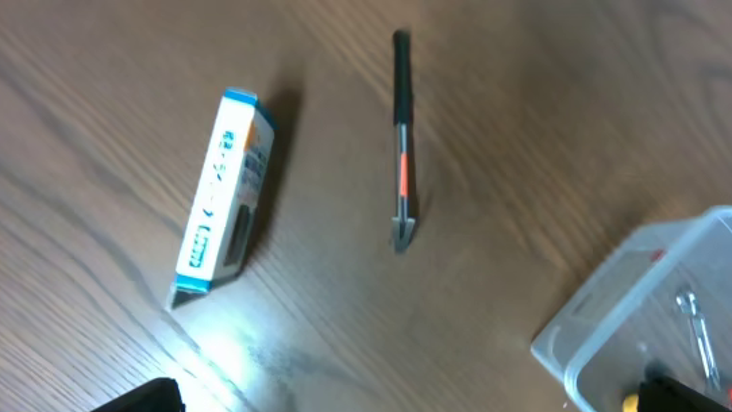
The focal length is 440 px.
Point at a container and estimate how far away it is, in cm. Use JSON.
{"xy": [603, 292], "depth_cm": 35.1}
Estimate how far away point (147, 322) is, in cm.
34.8
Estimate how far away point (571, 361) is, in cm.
30.5
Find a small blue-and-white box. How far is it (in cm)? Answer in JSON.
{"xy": [226, 196], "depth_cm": 28.3}
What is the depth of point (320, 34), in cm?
36.5
